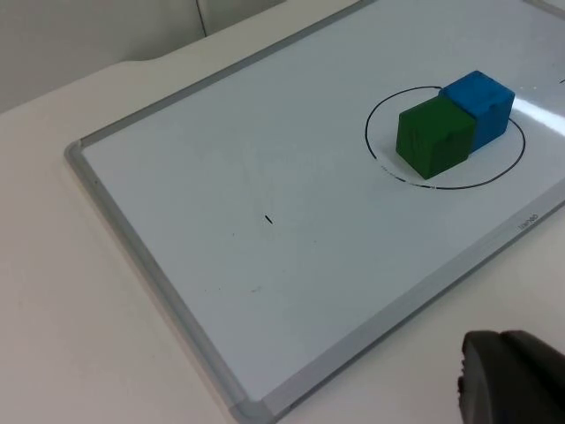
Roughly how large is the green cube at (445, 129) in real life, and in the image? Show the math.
Physical span ≈ 7.3 cm
Edges: (399, 153), (471, 117)
Span in pixels = √((471 − 399)² + (153 − 117)²) = 80 px
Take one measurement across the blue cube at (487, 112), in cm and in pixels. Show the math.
Physical span ≈ 6.8 cm
Edges: (466, 75), (500, 135)
Span in pixels = √((500 − 466)² + (135 − 75)²) = 69 px
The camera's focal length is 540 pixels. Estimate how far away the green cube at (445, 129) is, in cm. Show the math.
Depth = focal length × physical span / span in pixels = 540 × 7.3 / 80 = 49.3 cm
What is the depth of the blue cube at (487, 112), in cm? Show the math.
Depth = focal length × physical span / span in pixels = 540 × 6.8 / 69 = 53.2 cm
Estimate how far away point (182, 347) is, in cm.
43.2
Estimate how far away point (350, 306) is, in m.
0.438
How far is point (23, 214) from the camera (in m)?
0.552
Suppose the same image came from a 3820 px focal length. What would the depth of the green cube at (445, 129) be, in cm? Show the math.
Depth = focal length × physical span / span in pixels = 3820 × 7.3 / 80 = 348.6 cm
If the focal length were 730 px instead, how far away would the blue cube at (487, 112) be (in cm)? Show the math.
Depth = focal length × physical span / span in pixels = 730 × 6.8 / 69 = 71.9 cm
